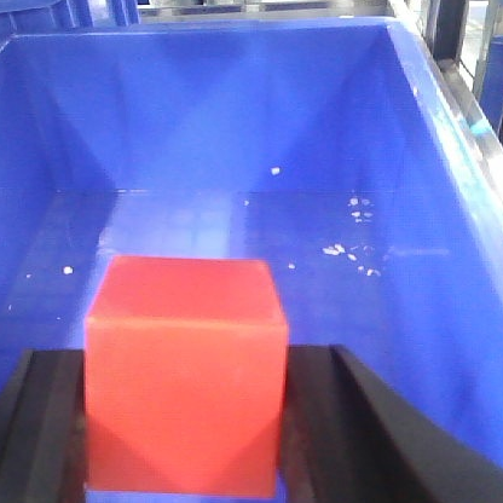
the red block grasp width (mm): 35
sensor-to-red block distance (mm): 105
